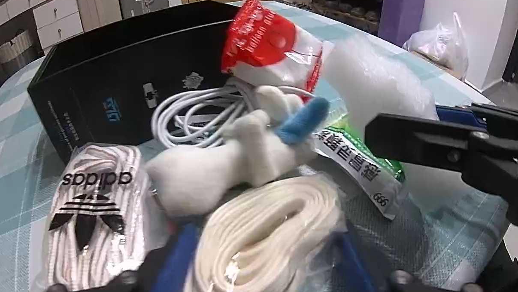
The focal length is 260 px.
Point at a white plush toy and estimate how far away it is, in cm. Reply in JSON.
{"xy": [192, 177], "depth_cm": 11.0}
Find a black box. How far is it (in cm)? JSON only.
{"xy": [99, 84], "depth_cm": 13.7}
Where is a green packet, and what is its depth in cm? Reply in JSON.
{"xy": [380, 177], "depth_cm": 14.3}
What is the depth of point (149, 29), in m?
0.229
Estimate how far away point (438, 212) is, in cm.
13.3
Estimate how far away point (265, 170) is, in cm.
11.7
